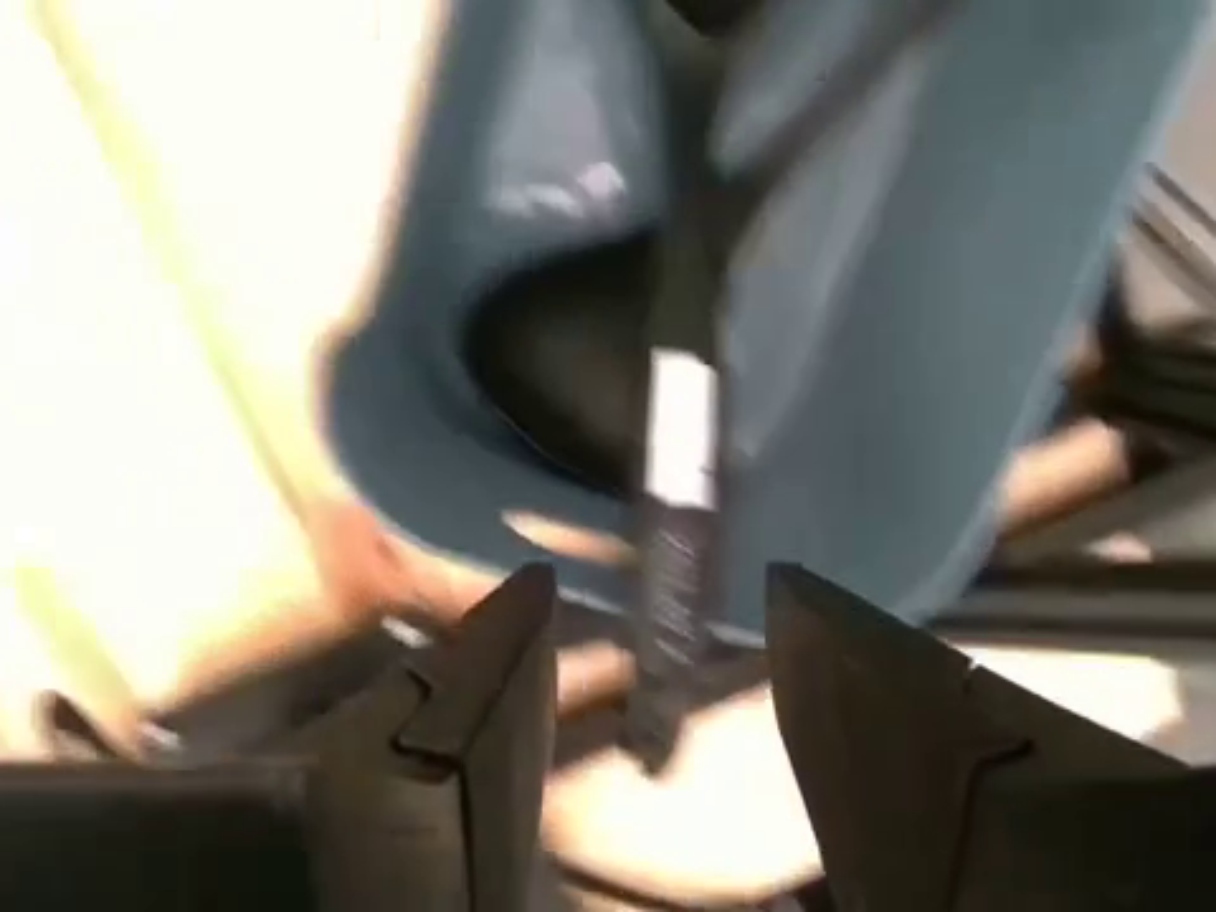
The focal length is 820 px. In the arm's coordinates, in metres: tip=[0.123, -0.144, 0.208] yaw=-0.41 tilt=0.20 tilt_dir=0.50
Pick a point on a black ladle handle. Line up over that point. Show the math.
Black ladle handle: pixel (677, 495)
Where the gripper would land: (556, 421)
Gap right in the image ≈ 0.024 m
Gap up in the image ≈ -0.008 m
Image right, in the arm's axes = (cos(yaw), sin(yaw)) = (cos(-0.41), sin(-0.41)) = (0.917, -0.399)
Image up, in the arm's axes = (-sin(yaw), cos(yaw)) = (0.399, 0.917)
Move = gap right * image right + gap up * image up = 0.024 * (0.917, -0.399) + (-0.008) * (0.399, 0.917) = (0.019, -0.017) m
New position = tip + move = (0.123, -0.144) + (0.019, -0.017) = (0.142, -0.161) m
Length of the move = sqrt(0.019^2 + (-0.017)^2) = 0.025 m
Lined up before the move (within 0.02 m)? 0.025 >= 0.02, so no
